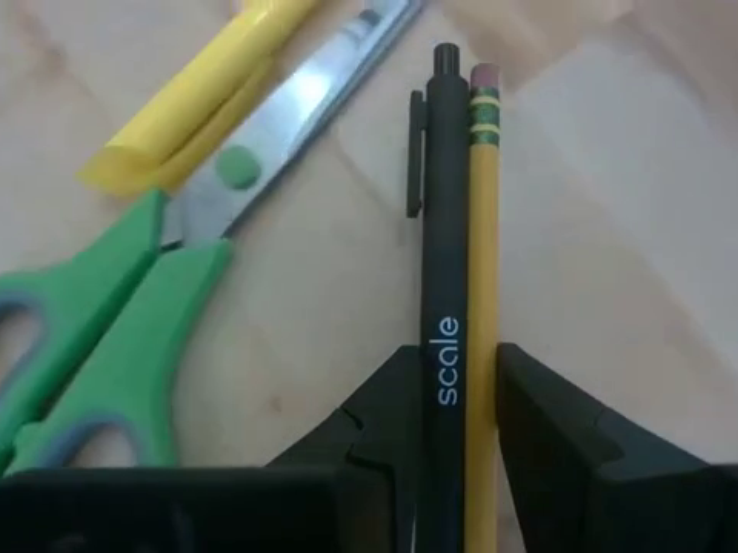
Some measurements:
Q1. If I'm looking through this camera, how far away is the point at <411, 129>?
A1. 12.6 cm

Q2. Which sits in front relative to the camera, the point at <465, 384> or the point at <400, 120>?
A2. the point at <465, 384>

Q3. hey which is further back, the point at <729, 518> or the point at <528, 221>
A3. the point at <528, 221>

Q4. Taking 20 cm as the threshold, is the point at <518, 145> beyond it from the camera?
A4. nope

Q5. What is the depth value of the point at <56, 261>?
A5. 13.0 cm

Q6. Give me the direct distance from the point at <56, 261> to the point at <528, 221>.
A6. 11.9 cm

